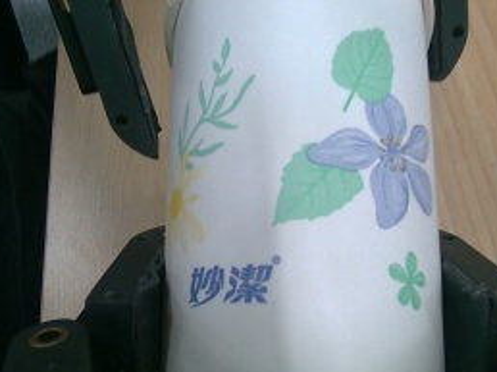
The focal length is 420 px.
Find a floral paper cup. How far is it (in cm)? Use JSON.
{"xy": [305, 239], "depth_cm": 6.4}
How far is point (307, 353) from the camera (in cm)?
6.2
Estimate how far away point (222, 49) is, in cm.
6.9
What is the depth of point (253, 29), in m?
0.067
